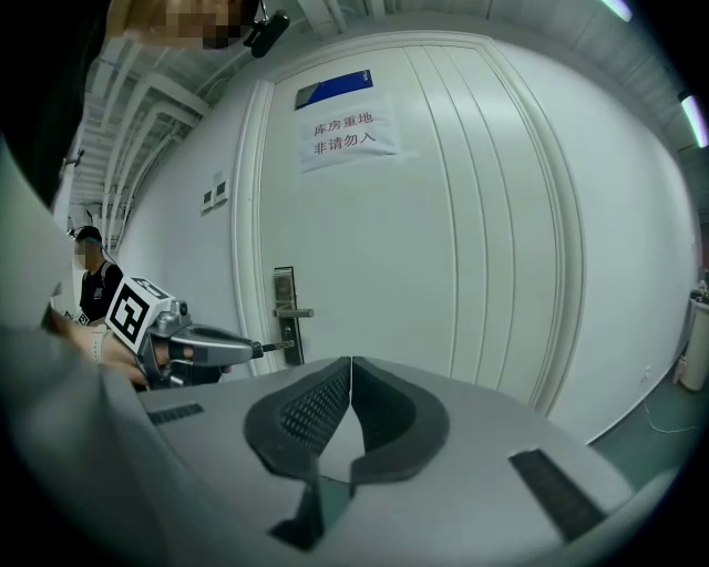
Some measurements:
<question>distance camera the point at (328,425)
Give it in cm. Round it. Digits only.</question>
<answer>8</answer>
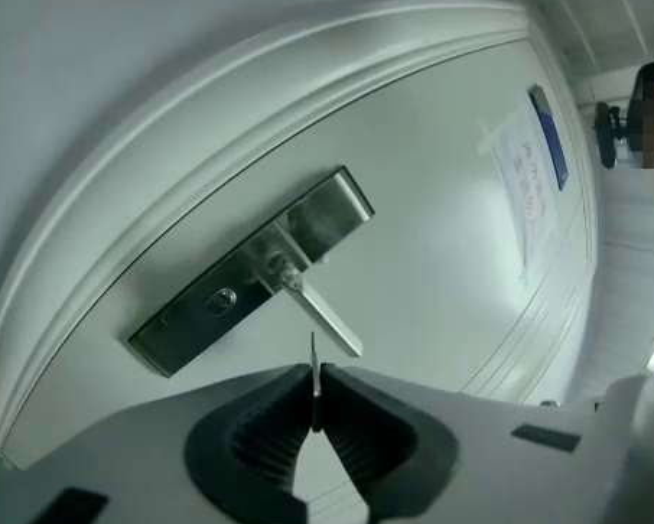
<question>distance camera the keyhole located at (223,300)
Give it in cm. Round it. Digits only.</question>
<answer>22</answer>
